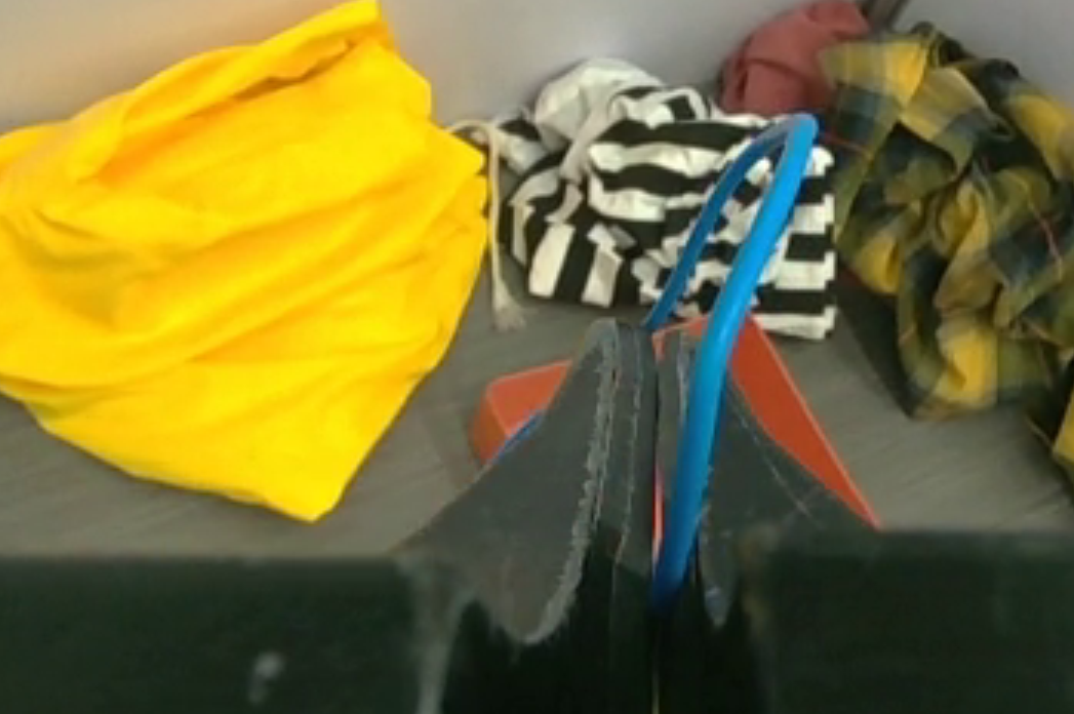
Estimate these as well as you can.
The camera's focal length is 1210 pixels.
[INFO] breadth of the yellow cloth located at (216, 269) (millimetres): 232
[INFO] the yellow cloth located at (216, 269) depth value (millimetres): 633
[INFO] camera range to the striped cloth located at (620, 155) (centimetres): 78.3
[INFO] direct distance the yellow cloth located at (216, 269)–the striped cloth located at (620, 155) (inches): 10.3
